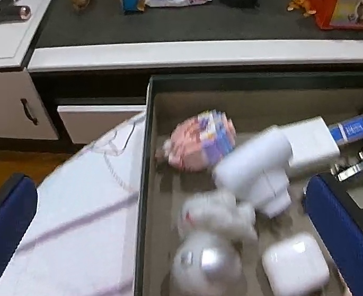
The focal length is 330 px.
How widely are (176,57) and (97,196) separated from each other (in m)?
0.596

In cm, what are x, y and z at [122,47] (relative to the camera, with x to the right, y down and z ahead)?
(-15.6, -25.8, 81.7)

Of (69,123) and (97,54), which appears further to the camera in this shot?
(69,123)

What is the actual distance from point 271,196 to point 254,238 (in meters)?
0.032

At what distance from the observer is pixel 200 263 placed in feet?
0.622

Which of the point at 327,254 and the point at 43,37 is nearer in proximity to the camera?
the point at 327,254

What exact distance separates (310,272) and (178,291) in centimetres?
9.3

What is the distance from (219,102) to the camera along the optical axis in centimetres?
27.7

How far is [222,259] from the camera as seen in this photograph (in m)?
0.194

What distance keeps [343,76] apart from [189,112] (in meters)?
0.141

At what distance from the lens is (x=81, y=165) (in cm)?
28.1

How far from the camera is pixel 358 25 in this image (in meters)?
0.844

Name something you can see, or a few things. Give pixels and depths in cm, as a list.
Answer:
- round tabletop (71, 264): 23.2 cm

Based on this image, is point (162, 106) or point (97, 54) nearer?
point (162, 106)

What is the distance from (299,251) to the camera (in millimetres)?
214

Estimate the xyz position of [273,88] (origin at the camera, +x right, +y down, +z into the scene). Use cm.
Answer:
(7.8, -4.9, 26.6)

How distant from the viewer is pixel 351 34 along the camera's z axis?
33.24 inches

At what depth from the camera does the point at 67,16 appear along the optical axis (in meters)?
0.898
